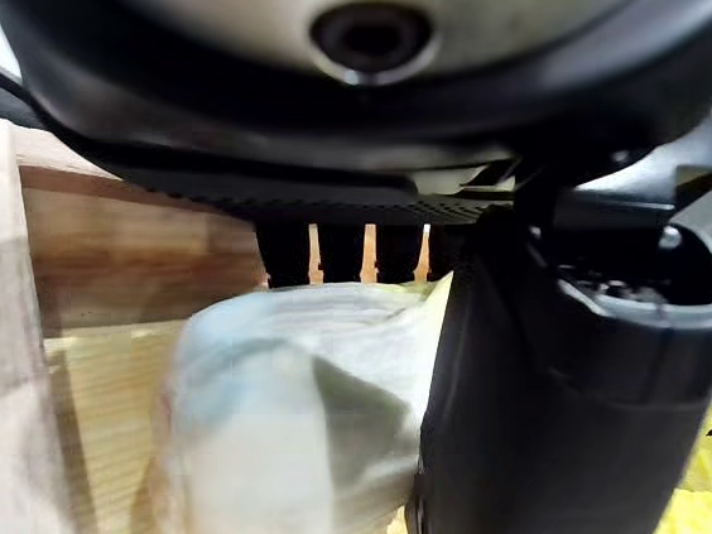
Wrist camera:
- What is the distance between the surface at 639,53 and the surface at 211,144, measured point to point? Report lengths in centimetres.
= 5.0
- Tell me the distance between the camera and the surface at 535,328. Report lengths in centimetres.
= 4.4
- Where along the depth axis is the surface at 280,35, counting from the camera? Report lengths in centimetres.
= 4.2
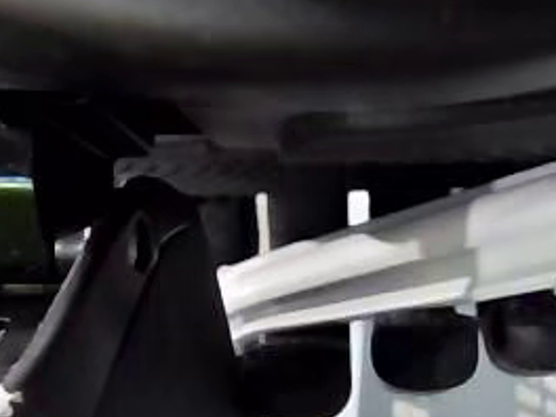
- What is the distance between the surface at 361,281 and the surface at 443,300, measured point to point? Report lengths in centimetres.
= 1.3
- Tell me the distance between the camera and the surface at 13,365. Report lengths in centimetres.
= 5.4
- Where along the depth axis is the surface at 361,281, counting from the camera? Report lengths in centimetres.
= 9.4
